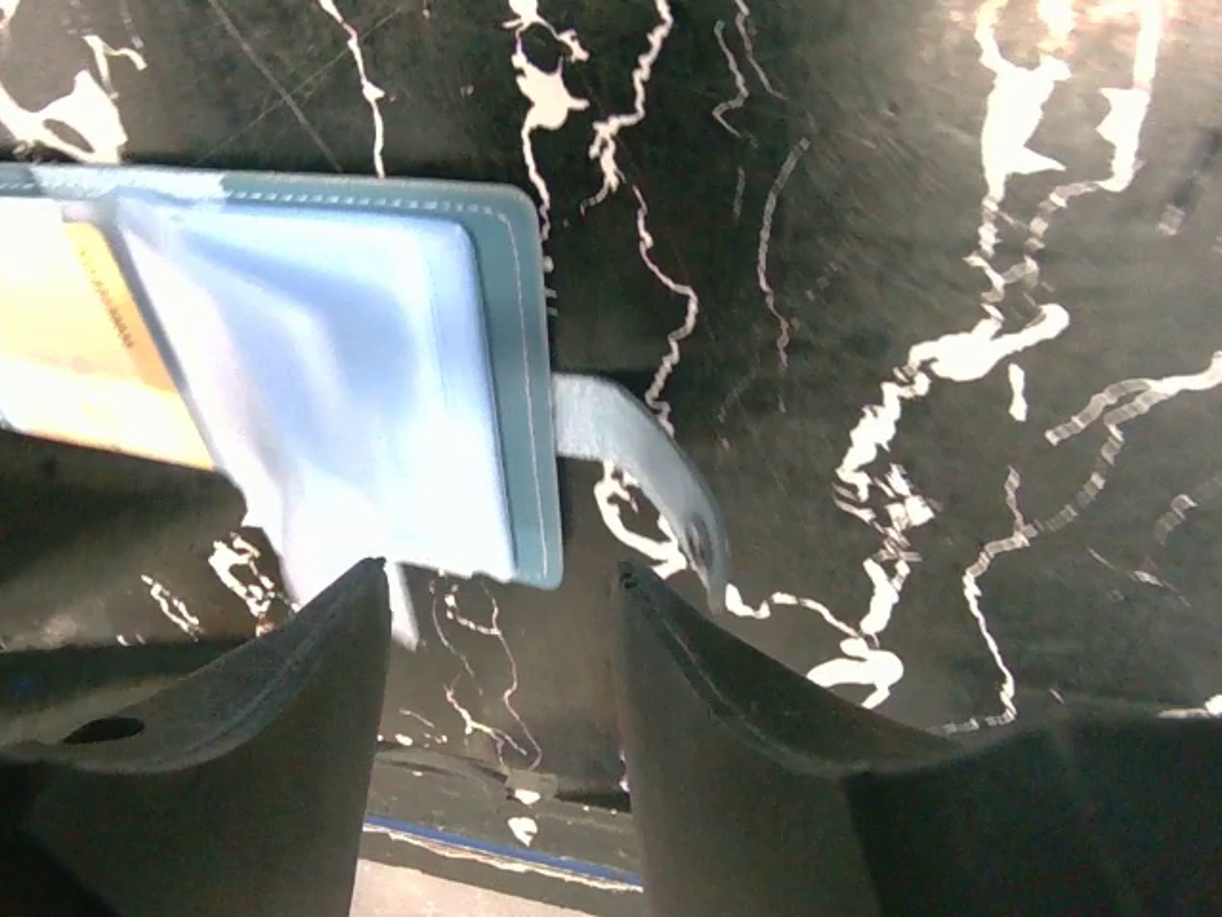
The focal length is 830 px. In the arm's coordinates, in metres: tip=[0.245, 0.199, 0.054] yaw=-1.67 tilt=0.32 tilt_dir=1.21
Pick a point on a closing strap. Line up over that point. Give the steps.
Closing strap: pixel (632, 449)
Spot straight below the gripper: (547, 444)
Error right in the image ≈ 0.017 m
Error up in the image ≈ 0.000 m
Image right, in the arm's axes = (cos(yaw), sin(yaw)) = (cos(-1.67), sin(-1.67)) = (-0.099, -0.995)
Image up, in the arm's axes = (-sin(yaw), cos(yaw)) = (0.995, -0.099)
Move = error right · image right + error up · image up = 0.017 · (-0.099, -0.995) + 0.000 · (0.995, -0.099) = (-0.002, -0.017) m
Target = tip + move = (0.245, 0.199) + (-0.002, -0.017) = (0.243, 0.182) m
Distance to move = √((-0.002)² + (-0.017)²) = 0.017 m
Lined up to begin with (within 0.02 m)? 0.017 < 0.02, so yes
